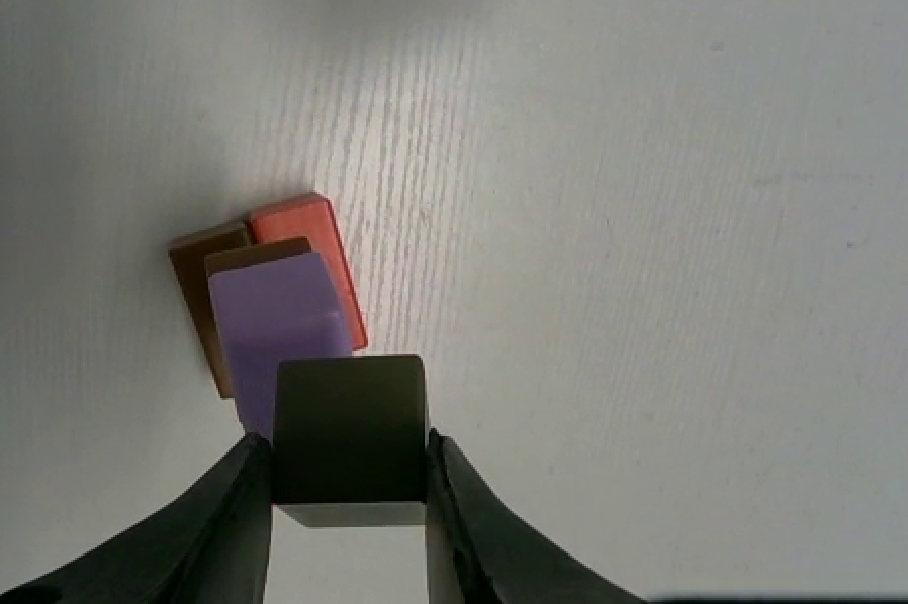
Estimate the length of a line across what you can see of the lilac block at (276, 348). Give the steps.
Real size ≈ 3.0 cm
Opposite edges: (227, 360), (347, 331)
Apparent size = √((347 − 227)² + (360 − 331)²) = 123 px
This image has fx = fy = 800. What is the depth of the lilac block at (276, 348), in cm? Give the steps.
Depth = focal length × real size / apparent size = 800 × 3.0 / 123 = 19.5 cm
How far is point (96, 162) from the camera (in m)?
0.294
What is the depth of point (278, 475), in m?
0.147
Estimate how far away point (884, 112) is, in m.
0.358
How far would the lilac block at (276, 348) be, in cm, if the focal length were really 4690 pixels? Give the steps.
Depth = focal length × real size / apparent size = 4690 × 3.0 / 123 = 114.4 cm
